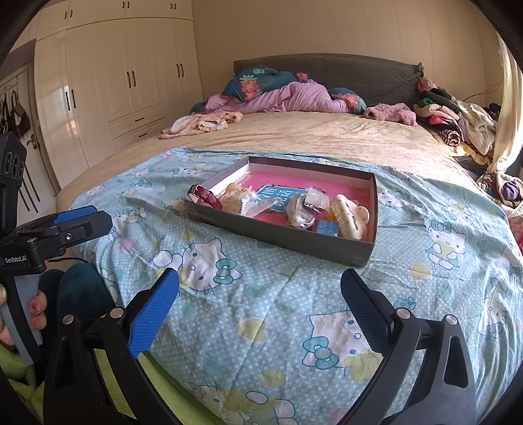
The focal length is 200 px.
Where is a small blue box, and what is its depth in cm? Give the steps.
Position in the image: (326, 226)
Edge pixels: (317, 225), (338, 229)
Size in the image = √((338 - 317)² + (229 - 225)²) = 21 px
True size ≈ 2.8 cm
Depth = focal length · true size / size in the image = 200 · 2.8 / 21 = 26.7 cm
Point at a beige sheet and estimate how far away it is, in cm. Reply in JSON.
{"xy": [345, 136], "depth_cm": 71.9}
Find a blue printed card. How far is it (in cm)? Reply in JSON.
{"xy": [280, 192], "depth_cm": 38.4}
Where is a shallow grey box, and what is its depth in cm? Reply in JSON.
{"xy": [355, 253], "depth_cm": 21.9}
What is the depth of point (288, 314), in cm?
19.6
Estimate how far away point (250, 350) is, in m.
0.17
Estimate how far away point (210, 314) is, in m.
0.20
